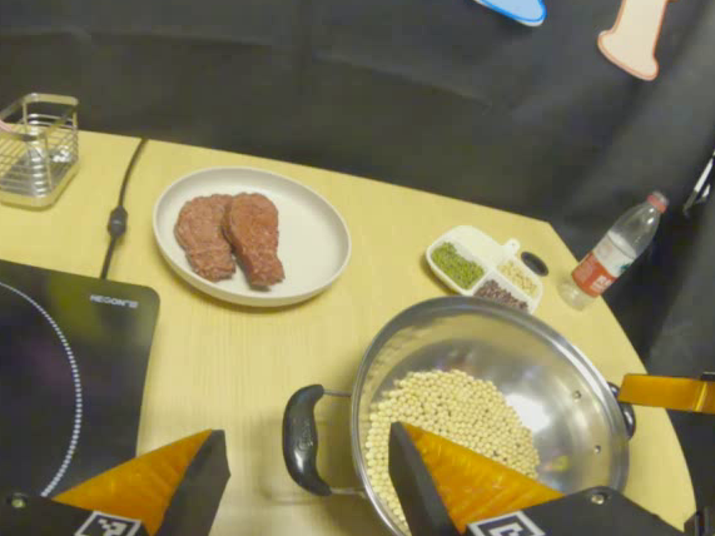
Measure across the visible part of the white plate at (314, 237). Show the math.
Actual size ≈ 22.2 cm
Edges: (153, 212), (347, 261)
Size in the image = √((347 - 153)² + (261 - 212)²) = 200 px
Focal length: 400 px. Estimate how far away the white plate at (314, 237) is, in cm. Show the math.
Depth = focal length · actual size / size in the image = 400 · 22.2 / 200 = 44.4 cm
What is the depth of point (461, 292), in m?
0.462
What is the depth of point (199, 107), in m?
0.558
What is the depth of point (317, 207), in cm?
50.3
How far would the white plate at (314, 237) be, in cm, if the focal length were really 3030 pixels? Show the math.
Depth = focal length · actual size / size in the image = 3030 · 22.2 / 200 = 336.3 cm
